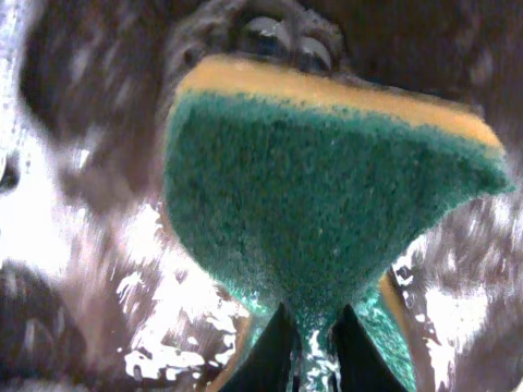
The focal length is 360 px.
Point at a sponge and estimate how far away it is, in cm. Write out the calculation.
Location: (319, 167)
Endpoints: (190, 254), (395, 93)
Apparent size = √((395 − 190)² + (254 − 93)²) = 261 px
Actual size ≈ 6.3 cm
Distance from the camera = focal length × actual size / apparent size = 360 × 6.3 / 261 = 8.7 cm
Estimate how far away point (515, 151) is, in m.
0.09
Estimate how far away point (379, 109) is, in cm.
8.0
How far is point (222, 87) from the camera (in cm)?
7.5
